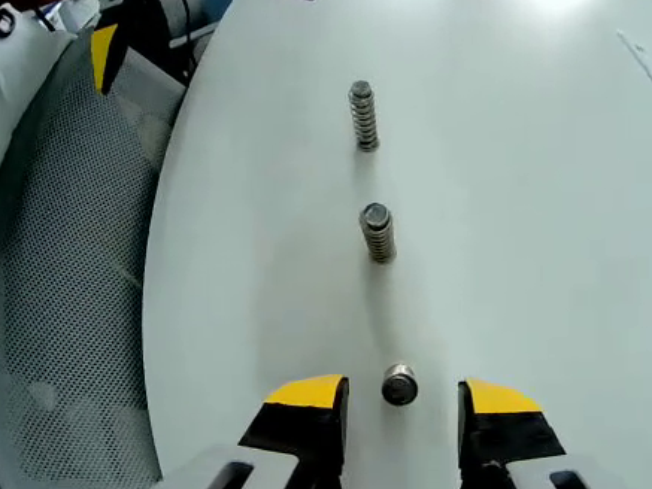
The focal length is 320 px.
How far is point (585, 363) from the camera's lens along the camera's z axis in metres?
0.142

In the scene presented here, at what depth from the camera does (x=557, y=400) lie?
14.1cm

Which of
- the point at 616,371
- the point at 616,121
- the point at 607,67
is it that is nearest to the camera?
the point at 616,371

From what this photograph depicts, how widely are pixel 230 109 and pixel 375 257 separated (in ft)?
0.658

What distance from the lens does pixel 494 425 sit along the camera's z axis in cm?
6.9

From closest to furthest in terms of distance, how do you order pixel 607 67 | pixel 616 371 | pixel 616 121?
1. pixel 616 371
2. pixel 616 121
3. pixel 607 67

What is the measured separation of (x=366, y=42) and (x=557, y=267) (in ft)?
0.890

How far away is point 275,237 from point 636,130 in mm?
345

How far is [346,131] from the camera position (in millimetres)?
235

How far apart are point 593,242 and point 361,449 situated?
0.210m

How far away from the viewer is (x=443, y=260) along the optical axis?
0.188 meters

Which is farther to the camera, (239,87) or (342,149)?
(239,87)

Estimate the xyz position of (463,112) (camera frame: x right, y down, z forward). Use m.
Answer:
(0.106, -0.107, 0.220)

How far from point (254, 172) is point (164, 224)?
91 millimetres

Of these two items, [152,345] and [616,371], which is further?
[152,345]

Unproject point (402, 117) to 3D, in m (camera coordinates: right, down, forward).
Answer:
(0.057, -0.101, 0.230)

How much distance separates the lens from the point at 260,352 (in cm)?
19.5

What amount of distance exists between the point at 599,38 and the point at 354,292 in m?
0.436

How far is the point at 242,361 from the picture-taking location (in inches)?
7.69

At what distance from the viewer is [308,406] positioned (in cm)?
8.9

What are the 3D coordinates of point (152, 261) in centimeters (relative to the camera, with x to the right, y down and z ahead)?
(-14.6, 1.5, 23.7)

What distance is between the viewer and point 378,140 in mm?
224
